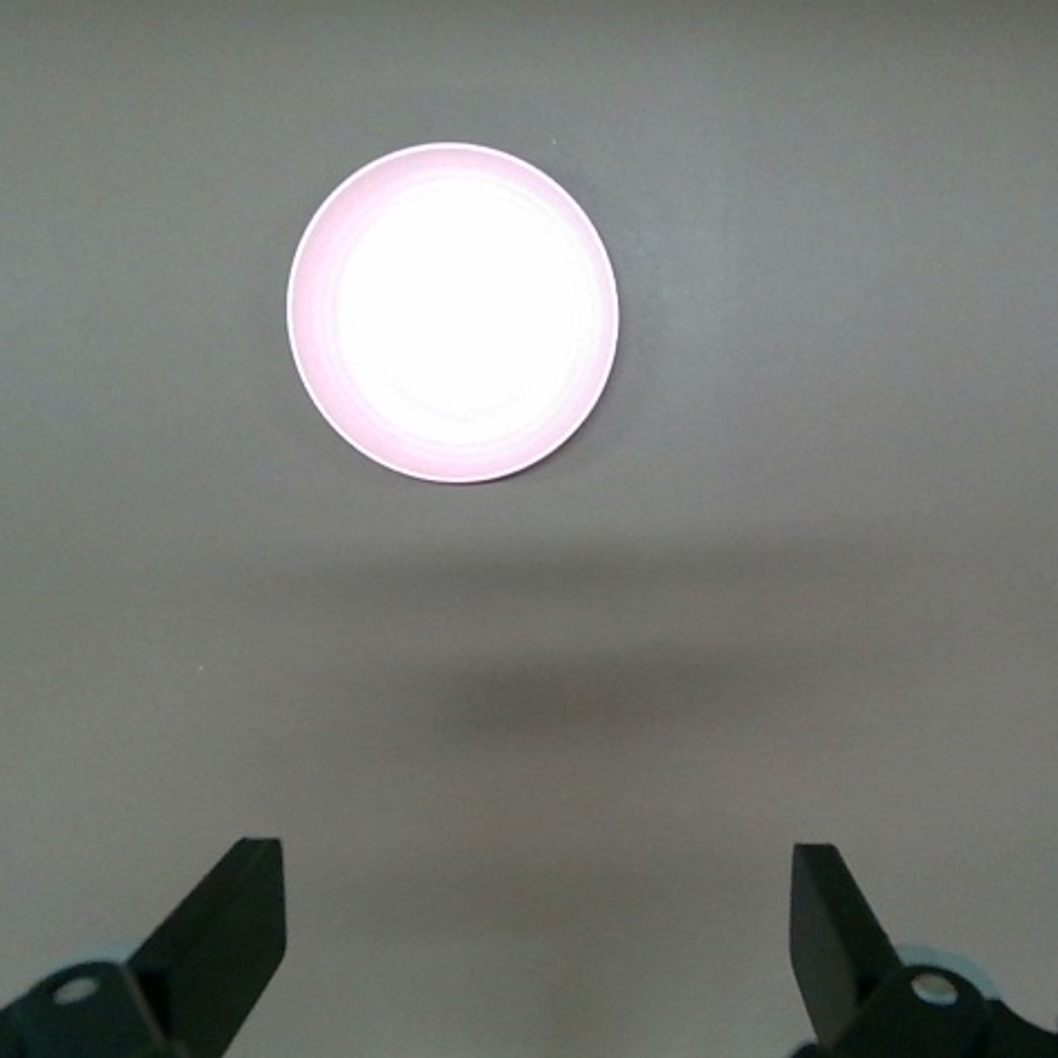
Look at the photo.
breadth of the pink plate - 20 cm
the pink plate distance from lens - 53 cm
